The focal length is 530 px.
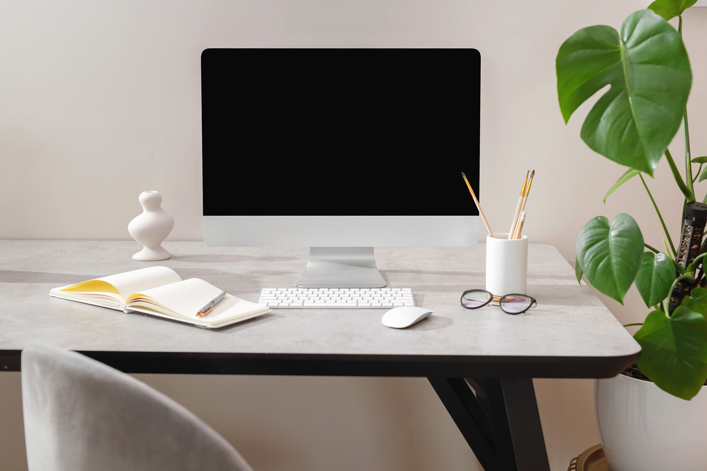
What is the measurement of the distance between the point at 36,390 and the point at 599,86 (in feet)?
2.66

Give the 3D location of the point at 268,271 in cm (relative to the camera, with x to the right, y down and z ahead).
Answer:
(-20, 8, 121)

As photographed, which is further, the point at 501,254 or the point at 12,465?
the point at 12,465

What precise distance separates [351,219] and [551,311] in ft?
1.41

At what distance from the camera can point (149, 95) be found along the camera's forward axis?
1473 mm

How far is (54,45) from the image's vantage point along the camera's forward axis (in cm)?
146

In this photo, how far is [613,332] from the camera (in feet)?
2.69

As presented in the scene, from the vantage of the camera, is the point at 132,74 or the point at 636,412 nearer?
the point at 636,412

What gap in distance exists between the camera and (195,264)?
4.17 feet

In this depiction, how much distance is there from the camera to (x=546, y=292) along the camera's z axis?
3.41 ft

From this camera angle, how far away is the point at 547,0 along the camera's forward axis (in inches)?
54.2

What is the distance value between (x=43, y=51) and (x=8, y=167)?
0.35m

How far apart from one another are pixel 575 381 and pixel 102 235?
1464 millimetres

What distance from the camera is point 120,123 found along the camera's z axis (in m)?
1.49

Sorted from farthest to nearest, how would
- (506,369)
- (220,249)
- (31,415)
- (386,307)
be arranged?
(220,249) > (386,307) > (506,369) > (31,415)

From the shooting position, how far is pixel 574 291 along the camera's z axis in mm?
1043

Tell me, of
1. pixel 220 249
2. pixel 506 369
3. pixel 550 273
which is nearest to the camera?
pixel 506 369

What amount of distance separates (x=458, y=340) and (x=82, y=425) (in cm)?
51

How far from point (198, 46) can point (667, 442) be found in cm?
144

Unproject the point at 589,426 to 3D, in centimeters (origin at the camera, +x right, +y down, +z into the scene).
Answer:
(70, 57, 157)

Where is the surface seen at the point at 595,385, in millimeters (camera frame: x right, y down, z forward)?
(547, 339, 1192)

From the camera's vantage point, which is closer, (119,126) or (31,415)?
(31,415)

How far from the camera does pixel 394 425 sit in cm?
156
